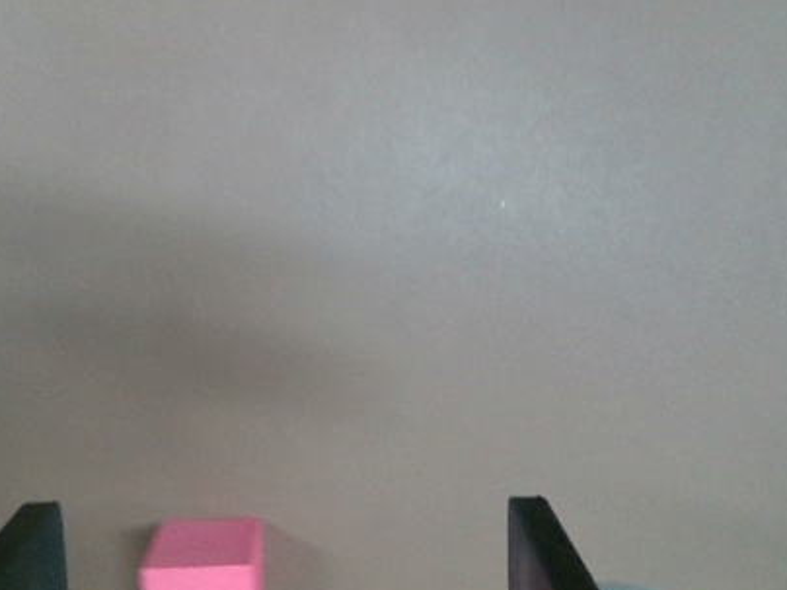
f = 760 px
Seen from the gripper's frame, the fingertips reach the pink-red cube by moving 6 centimeters to the left, 15 centimeters down and 22 centimeters forward.
